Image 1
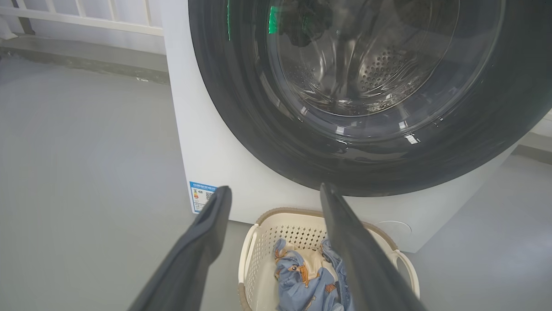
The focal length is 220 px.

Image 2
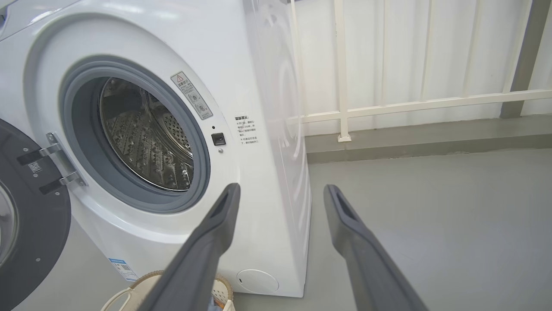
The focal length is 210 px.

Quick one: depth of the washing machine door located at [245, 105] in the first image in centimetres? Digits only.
33.2
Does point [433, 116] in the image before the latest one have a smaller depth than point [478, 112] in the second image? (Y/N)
Y
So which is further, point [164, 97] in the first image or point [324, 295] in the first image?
point [164, 97] in the first image
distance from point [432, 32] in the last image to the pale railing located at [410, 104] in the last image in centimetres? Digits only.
31.4
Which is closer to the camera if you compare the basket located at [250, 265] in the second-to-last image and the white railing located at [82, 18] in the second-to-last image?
basket
